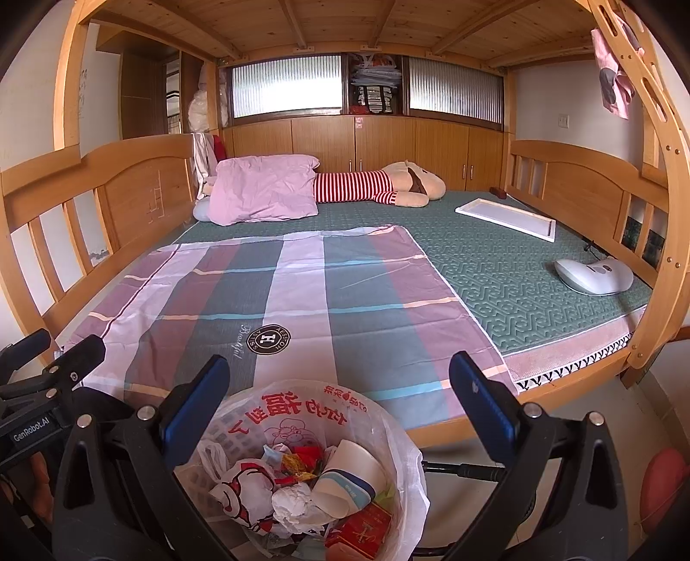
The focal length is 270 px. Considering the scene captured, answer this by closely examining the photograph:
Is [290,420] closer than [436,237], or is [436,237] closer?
[290,420]

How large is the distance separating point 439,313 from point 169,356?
0.539m

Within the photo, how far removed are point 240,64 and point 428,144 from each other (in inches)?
52.13

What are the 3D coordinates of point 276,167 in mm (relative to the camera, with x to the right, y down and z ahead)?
(-316, -548, 1183)

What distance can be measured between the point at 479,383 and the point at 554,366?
46.2cm

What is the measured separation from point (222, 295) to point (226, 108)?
1.442 meters

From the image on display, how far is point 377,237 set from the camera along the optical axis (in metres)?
0.848

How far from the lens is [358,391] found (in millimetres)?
365

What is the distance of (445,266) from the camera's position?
683mm

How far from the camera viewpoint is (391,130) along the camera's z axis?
4.695 feet

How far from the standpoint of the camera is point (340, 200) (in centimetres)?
125.8

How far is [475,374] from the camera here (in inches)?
3.57

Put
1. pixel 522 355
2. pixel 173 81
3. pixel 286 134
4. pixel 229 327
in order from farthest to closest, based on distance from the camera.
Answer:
pixel 173 81 > pixel 286 134 > pixel 229 327 > pixel 522 355

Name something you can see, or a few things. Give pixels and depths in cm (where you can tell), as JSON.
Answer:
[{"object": "green mattress cover", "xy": [496, 276], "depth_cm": 63.0}, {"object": "pink pillow", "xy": [263, 190], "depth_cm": 109.0}, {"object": "white flat panel", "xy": [505, 216], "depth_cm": 109.4}, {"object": "red-striped shirt", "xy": [375, 186], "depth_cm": 125.0}, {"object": "red carton", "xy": [362, 524]}, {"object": "paper cup", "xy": [349, 475], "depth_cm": 24.4}]

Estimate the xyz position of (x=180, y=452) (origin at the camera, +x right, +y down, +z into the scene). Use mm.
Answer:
(-55, 59, 64)

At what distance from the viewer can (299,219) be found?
3.513ft

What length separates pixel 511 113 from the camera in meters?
1.257

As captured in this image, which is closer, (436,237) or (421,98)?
(436,237)
